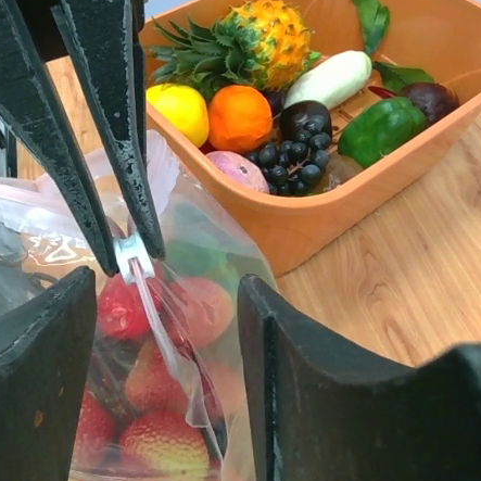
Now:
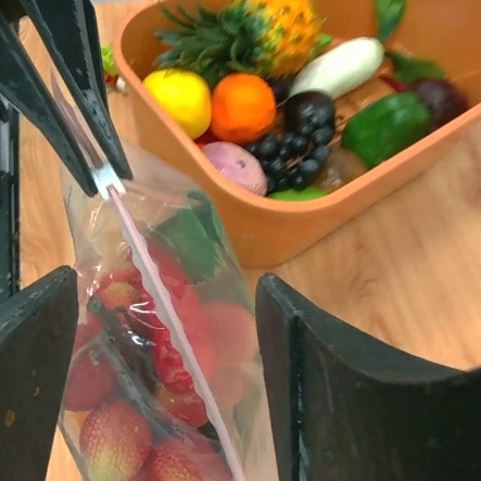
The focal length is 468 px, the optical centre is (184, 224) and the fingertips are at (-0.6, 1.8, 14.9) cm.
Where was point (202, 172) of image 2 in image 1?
[206, 173]
